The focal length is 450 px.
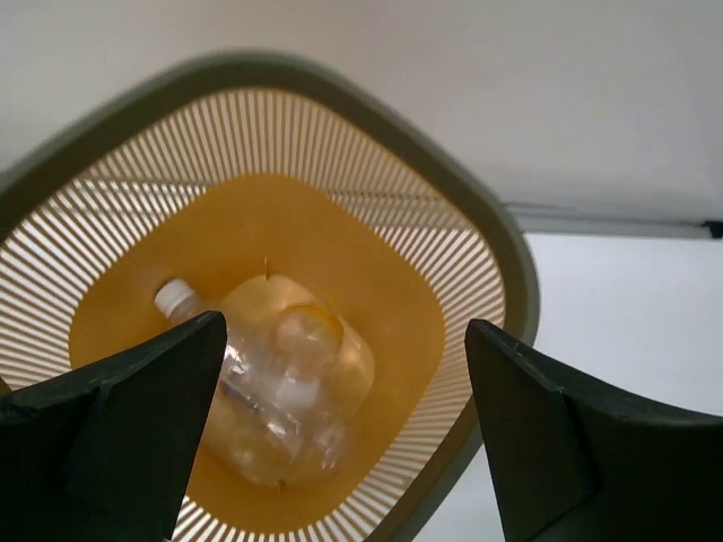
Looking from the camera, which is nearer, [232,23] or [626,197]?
[232,23]

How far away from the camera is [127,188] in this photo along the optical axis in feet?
0.89

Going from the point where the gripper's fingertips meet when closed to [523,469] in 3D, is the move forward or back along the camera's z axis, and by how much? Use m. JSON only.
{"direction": "back", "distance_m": 0.054}

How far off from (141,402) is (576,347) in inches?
22.99

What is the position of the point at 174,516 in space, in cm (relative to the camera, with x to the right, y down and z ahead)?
(-4.8, 6.2, 11.2)

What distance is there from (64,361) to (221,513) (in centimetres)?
13.1

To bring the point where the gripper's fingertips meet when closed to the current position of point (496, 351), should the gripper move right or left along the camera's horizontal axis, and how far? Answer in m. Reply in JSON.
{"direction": "right", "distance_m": 0.041}

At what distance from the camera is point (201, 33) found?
1.177ft

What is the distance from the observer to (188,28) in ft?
1.17

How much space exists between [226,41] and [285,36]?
0.161ft

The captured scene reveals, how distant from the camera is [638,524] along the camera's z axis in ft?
0.20

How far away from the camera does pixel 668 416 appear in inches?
2.58

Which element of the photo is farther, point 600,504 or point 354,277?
point 354,277

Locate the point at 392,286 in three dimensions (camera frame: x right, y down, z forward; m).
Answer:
(0.026, 0.009, 0.375)

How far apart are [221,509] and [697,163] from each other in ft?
2.15

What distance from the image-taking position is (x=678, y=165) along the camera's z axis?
0.56 m

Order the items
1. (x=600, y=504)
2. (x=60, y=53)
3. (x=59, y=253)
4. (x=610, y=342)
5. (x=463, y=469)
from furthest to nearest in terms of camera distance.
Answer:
(x=610, y=342) → (x=60, y=53) → (x=59, y=253) → (x=463, y=469) → (x=600, y=504)

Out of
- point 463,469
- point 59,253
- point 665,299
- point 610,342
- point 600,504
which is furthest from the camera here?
point 665,299

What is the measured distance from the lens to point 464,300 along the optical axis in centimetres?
29.0

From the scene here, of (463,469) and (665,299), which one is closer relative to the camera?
(463,469)

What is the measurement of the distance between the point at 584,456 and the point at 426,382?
254 mm

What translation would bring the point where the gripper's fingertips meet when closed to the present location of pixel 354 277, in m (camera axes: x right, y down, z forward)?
(-0.001, -0.015, 0.267)

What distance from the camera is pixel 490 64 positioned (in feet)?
1.32

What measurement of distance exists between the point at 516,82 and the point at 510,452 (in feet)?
1.34

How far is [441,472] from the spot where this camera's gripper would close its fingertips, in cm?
9.5

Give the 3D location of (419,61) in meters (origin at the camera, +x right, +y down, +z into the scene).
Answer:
(0.052, -0.192, 0.397)

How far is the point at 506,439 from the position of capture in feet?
0.35
